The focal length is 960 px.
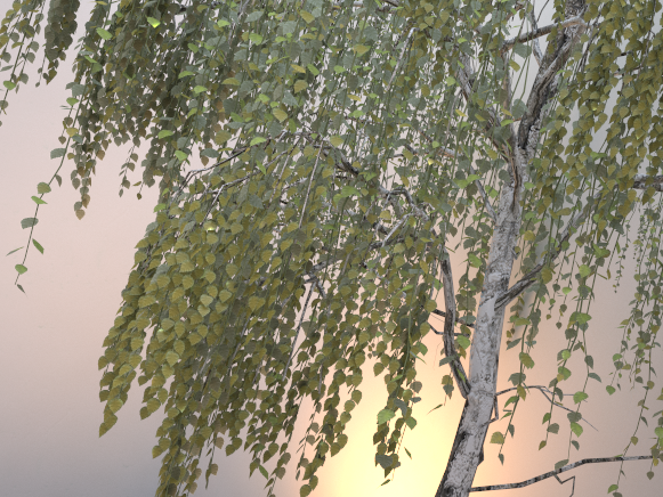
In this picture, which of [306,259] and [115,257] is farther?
[115,257]

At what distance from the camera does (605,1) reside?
1887 millimetres

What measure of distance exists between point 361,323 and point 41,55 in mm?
3082

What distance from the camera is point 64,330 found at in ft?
15.1

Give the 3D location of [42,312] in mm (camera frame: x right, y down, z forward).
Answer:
(-1091, 275, 4543)

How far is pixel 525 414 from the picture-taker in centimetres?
322

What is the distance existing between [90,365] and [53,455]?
0.39 metres

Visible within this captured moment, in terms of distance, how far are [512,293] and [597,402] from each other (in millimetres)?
609

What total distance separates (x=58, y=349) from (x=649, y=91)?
336 centimetres

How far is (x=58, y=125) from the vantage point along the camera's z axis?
4.53 metres

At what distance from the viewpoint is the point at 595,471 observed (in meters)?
2.92

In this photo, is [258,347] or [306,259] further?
[258,347]

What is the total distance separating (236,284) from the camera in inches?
68.1

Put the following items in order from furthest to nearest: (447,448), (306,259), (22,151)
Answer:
1. (22,151)
2. (447,448)
3. (306,259)

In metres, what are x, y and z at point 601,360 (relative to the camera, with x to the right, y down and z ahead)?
(0.82, 0.35, 3.02)

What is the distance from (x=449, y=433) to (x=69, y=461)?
1.84 metres

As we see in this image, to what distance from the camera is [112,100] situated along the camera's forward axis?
2.67 meters

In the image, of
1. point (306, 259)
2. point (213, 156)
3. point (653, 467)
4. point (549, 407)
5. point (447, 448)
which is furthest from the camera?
point (447, 448)

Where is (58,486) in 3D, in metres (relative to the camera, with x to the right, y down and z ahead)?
(-1.06, 1.00, 4.62)

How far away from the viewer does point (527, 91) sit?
11.9 ft

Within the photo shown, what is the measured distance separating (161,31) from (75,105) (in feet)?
7.54

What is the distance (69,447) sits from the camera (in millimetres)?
4632

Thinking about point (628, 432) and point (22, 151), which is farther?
point (22, 151)
